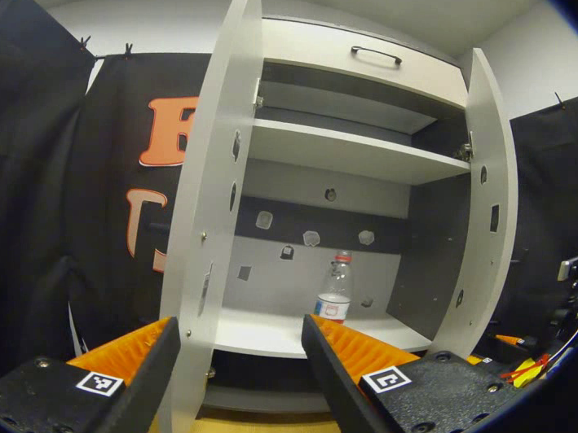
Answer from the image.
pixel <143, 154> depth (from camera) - 75.3 cm
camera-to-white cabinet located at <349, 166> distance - 63.1 cm
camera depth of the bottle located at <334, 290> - 44.3 cm
